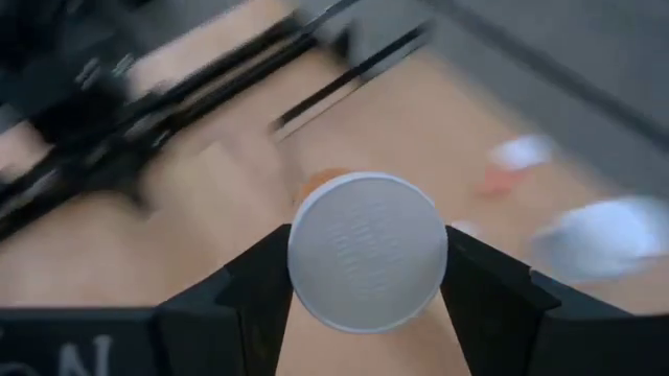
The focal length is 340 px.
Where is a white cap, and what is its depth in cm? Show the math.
Position in the image: (368, 241)
Opposite edges: (367, 172), (367, 332)
Apparent size = 332 - 172 = 160 px
True size: about 4.5 cm
Depth = focal length * true size / apparent size = 340 * 4.5 / 160 = 9.6 cm
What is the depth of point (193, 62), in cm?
59.6
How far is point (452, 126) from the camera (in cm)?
35.6
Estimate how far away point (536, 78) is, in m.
1.36
